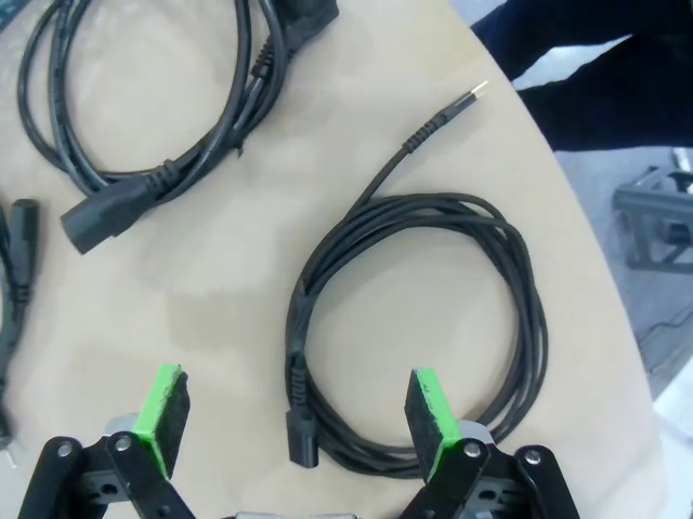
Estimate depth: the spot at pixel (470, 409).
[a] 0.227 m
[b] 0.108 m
[a]
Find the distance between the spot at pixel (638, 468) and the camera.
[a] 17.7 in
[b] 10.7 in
[b]
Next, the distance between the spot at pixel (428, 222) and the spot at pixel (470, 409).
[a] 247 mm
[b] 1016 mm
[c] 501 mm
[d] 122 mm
[d]
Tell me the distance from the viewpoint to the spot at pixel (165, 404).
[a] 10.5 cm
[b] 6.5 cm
[a]
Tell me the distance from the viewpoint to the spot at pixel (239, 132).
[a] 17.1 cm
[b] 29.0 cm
[a]
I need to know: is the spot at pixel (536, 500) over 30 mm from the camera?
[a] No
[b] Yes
[b]
